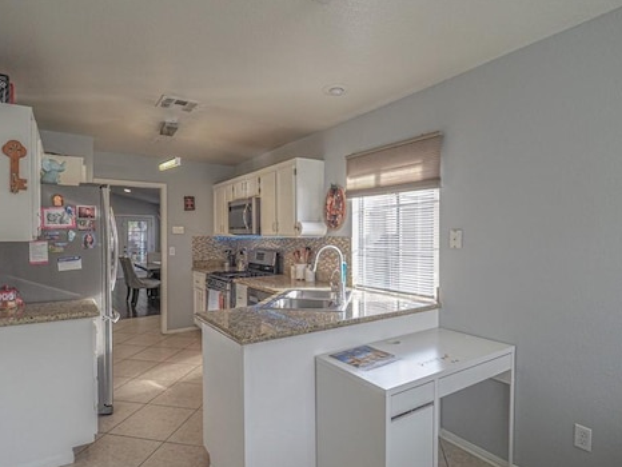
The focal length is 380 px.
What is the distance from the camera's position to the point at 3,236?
2022 millimetres

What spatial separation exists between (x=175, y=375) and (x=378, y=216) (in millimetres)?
2452

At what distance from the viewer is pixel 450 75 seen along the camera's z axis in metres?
2.52

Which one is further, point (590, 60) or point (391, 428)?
point (590, 60)

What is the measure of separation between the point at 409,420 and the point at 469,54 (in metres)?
2.02

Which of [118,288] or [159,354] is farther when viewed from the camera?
[118,288]

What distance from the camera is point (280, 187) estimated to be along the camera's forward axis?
3856 millimetres

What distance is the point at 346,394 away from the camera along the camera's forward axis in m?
1.76

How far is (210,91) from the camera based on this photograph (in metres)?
2.78

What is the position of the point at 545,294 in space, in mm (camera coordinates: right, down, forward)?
(1266, 334, 2050)

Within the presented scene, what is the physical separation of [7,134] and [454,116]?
8.66ft

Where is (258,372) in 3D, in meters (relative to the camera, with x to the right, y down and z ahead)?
(-0.25, 0.67, 1.78)

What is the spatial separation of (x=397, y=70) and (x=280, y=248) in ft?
8.82

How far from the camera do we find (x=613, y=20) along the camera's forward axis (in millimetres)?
1821

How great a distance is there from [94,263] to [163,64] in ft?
4.82

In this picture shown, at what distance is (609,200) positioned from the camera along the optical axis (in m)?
1.81

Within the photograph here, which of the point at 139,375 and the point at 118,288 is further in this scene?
the point at 118,288

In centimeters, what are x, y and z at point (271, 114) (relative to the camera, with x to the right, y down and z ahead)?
(-34, -102, 330)

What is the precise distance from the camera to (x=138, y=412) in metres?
2.82

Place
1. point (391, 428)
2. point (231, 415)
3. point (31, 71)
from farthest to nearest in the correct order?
point (31, 71), point (231, 415), point (391, 428)

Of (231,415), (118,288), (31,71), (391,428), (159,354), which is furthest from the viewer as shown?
(118,288)

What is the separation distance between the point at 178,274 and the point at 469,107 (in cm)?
420

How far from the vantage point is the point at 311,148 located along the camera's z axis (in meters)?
3.95
